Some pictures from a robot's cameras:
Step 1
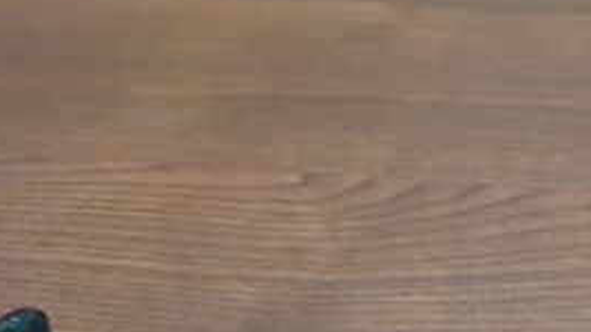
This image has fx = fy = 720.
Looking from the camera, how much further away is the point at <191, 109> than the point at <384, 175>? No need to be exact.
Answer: 3 inches.
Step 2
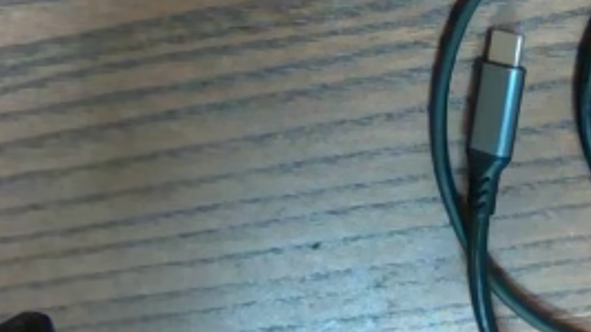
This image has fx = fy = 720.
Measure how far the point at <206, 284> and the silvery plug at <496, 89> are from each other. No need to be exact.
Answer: 3 inches.
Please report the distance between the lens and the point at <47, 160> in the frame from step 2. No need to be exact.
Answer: 7 inches.
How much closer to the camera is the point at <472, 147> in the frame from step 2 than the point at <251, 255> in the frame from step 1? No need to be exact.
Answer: 8 inches.
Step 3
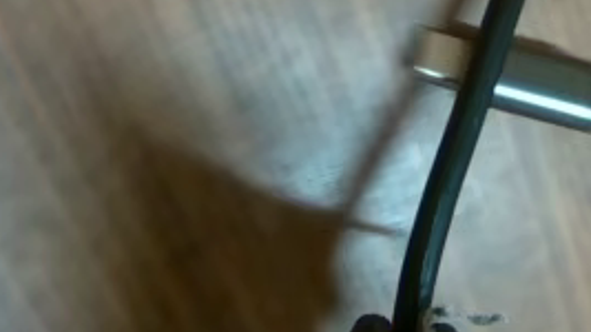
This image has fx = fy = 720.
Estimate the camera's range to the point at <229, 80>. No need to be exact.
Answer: 4 inches.
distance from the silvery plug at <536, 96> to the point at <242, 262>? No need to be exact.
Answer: 2 inches.
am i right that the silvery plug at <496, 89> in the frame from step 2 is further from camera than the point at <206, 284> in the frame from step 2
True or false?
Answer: False.
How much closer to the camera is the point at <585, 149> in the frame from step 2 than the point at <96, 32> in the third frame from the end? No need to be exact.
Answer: 17 inches.
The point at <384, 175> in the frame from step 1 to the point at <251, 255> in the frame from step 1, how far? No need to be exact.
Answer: 4 inches.
